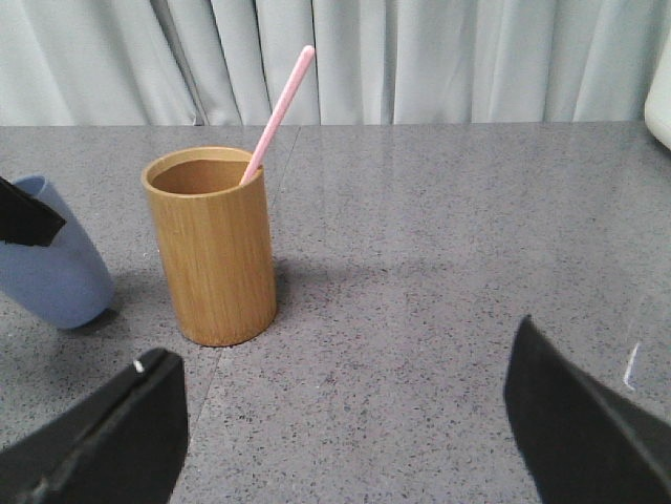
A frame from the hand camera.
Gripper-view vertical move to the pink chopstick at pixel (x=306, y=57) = up
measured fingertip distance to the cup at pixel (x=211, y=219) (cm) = 23.7
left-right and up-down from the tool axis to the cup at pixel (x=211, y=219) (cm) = 8.3 left and 3.5 down
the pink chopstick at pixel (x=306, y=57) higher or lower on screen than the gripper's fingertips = higher
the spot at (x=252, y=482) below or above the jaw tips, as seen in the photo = below
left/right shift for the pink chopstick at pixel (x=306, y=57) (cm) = 2.0 left
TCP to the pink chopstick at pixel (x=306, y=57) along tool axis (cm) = 23.5
